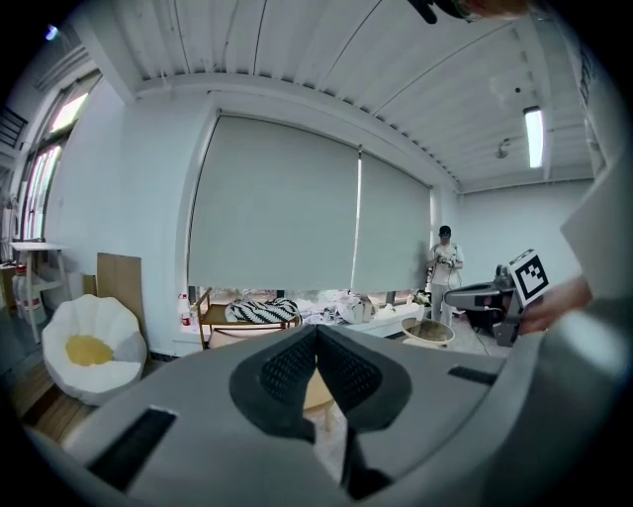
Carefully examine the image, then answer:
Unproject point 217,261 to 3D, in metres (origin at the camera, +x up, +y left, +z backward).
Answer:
(-0.080, 0.910, -1.229)

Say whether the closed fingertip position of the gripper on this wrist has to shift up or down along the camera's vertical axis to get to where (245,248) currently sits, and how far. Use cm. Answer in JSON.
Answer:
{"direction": "up", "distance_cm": 10.2}

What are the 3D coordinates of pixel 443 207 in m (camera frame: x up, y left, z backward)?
(0.843, -2.341, -2.202)

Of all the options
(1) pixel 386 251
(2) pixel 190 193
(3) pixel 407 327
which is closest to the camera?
(2) pixel 190 193

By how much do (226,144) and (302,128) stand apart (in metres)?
0.84

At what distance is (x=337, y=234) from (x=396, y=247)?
985 millimetres

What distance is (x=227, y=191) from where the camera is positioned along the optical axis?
1222 mm

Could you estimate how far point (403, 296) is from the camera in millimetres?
2294

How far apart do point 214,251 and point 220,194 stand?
0.53 m

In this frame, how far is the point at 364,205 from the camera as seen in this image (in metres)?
1.76

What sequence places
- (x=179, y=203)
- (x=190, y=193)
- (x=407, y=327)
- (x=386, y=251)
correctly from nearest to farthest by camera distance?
(x=179, y=203) < (x=190, y=193) < (x=407, y=327) < (x=386, y=251)

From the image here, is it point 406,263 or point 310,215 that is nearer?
point 310,215

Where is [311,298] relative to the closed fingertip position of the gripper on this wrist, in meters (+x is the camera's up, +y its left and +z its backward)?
(-0.531, 0.074, -1.769)

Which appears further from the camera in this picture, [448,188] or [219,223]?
[448,188]

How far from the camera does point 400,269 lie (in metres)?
2.07

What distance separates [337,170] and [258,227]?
109.9 cm

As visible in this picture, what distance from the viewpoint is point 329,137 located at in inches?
60.14

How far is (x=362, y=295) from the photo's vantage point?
1699 mm

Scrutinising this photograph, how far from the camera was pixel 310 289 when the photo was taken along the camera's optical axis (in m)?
1.57

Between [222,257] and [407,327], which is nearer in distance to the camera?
[222,257]

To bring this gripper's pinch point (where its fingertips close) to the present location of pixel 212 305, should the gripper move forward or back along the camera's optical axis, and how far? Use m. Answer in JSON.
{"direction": "forward", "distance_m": 0.914}

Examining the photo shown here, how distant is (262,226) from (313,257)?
0.60 m

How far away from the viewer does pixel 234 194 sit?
4.095ft

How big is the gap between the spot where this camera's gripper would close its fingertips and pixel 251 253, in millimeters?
1372

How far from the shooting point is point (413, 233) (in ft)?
7.07

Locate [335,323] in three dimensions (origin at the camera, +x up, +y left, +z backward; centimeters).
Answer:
(-76.3, -21.3, -153.3)

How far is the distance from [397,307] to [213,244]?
2.57 meters
